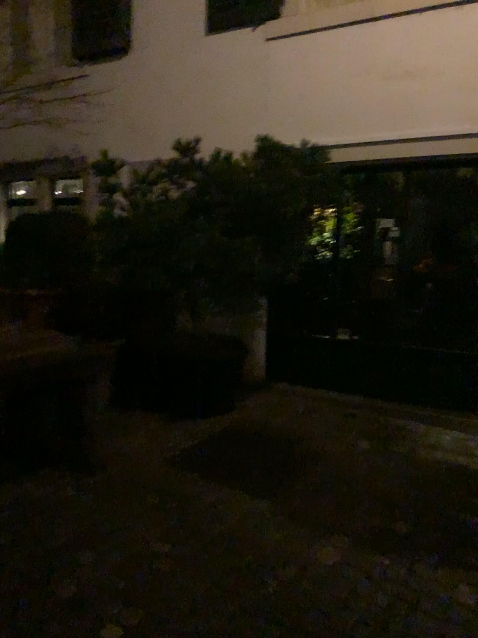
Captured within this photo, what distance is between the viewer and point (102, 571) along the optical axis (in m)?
2.23

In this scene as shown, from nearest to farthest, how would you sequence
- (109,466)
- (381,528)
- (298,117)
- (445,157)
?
(381,528)
(109,466)
(445,157)
(298,117)

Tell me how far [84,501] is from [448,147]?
11.2 feet

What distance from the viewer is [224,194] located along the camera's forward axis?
353cm

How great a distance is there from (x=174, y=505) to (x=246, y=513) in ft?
1.25

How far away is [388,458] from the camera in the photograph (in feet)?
11.4

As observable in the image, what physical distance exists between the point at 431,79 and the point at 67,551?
12.5ft

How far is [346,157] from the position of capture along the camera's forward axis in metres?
4.27

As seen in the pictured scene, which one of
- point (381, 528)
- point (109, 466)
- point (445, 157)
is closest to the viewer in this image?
point (381, 528)

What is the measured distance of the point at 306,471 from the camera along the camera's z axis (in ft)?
10.8

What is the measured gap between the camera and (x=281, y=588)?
2.17 metres

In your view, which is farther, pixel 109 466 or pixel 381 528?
pixel 109 466

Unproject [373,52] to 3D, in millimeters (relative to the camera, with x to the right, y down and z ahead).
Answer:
(1037, -1986, 4066)

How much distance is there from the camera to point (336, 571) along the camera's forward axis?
7.54 ft

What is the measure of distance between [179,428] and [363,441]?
1.31 m

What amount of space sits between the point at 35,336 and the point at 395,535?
222 centimetres

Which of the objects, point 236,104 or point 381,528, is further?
point 236,104

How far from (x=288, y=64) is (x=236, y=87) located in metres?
0.51

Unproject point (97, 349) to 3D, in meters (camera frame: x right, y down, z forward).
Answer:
(-0.80, 0.21, 3.00)

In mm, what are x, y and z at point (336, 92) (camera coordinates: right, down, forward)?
(786, -1760, 4258)

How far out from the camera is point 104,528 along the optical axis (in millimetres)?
2523

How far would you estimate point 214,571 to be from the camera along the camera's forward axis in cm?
227
